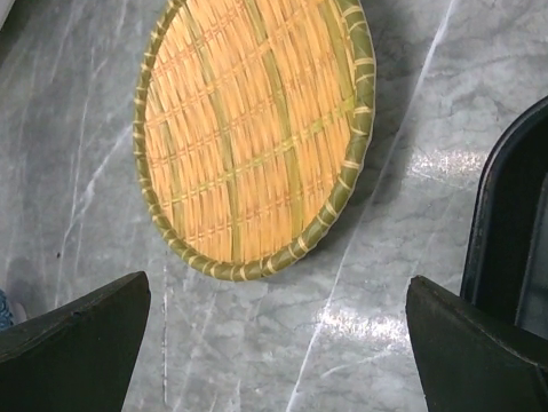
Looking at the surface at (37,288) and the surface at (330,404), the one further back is the surface at (37,288).
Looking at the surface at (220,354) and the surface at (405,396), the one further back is the surface at (220,354).
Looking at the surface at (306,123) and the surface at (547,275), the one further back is the surface at (306,123).
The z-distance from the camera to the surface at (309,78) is two hundred eighteen millimetres.
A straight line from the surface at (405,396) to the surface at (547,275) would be eighty-three millimetres long.
